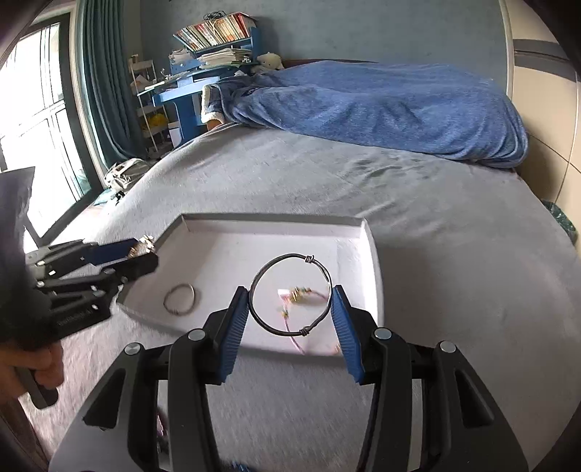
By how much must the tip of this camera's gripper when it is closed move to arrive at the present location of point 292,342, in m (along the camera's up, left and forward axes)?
(-0.067, -0.003, 0.076)

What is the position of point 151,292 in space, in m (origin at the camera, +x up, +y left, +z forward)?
(-0.074, 0.186, 0.259)

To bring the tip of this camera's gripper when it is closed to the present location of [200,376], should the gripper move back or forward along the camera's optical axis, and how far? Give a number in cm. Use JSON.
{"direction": "back", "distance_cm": 7.4}

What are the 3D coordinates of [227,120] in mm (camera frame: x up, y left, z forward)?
(504, 260, 838)

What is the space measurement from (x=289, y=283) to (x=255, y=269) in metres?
0.05

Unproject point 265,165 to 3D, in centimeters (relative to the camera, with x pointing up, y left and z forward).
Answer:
(18.5, 5.7, 54.2)

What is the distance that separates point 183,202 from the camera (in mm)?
437

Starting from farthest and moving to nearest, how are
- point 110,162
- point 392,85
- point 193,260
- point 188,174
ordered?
1. point 110,162
2. point 392,85
3. point 188,174
4. point 193,260

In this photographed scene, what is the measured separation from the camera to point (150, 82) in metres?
1.38

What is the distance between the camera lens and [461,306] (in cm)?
20.6

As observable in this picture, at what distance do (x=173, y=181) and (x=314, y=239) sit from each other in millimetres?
414

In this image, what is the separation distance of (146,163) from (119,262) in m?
1.61

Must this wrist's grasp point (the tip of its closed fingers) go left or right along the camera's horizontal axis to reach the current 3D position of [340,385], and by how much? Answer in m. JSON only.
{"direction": "right", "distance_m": 0.047}

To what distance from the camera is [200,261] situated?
0.991 feet

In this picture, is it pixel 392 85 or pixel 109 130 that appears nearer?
pixel 392 85

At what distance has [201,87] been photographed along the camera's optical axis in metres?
1.09

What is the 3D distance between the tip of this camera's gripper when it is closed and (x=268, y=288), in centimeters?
13.4

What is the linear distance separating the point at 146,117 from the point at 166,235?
2001 mm

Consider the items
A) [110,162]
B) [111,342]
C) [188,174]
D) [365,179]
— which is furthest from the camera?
[110,162]

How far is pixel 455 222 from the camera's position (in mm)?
332

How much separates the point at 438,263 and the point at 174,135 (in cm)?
205.4

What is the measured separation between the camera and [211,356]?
65mm

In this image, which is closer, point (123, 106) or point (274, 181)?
point (274, 181)

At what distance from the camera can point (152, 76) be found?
4.550ft

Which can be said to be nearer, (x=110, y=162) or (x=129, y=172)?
(x=129, y=172)

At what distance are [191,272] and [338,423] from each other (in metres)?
0.26

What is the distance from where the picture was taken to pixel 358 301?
0.763 ft
